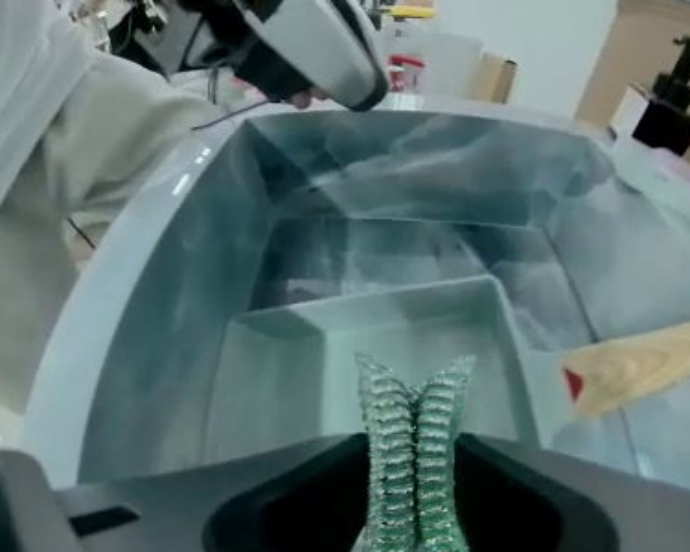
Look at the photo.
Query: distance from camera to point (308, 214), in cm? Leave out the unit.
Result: 32.0
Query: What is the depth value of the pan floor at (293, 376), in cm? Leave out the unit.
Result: 20.2
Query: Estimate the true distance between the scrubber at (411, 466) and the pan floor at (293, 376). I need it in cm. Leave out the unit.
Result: 12.9
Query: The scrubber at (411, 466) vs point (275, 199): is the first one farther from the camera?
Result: no
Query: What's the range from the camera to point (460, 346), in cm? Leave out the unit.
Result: 17.9
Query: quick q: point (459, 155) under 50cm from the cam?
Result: yes
